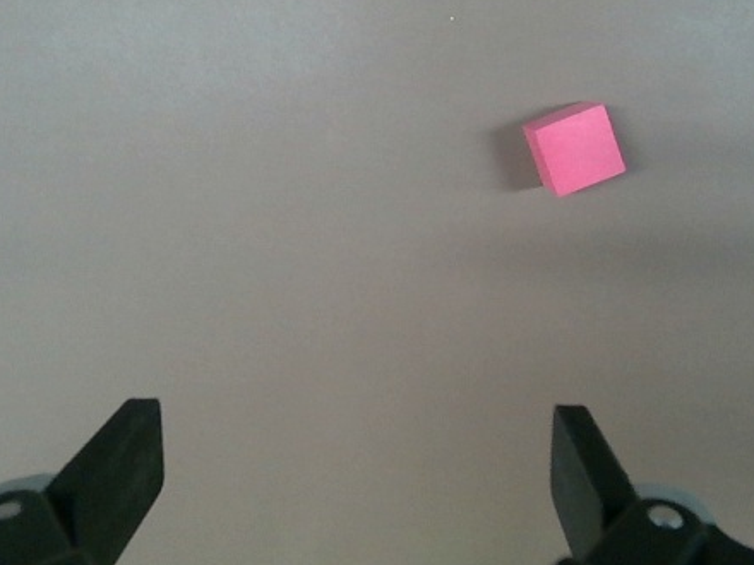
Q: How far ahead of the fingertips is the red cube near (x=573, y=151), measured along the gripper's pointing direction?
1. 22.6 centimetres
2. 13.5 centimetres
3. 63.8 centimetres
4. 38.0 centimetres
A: 4. 38.0 centimetres
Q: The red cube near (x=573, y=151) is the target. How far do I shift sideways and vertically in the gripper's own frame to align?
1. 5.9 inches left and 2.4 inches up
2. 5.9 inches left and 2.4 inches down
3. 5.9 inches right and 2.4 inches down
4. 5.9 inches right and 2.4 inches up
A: 4. 5.9 inches right and 2.4 inches up
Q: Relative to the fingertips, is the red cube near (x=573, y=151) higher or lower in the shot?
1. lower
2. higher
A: 2. higher
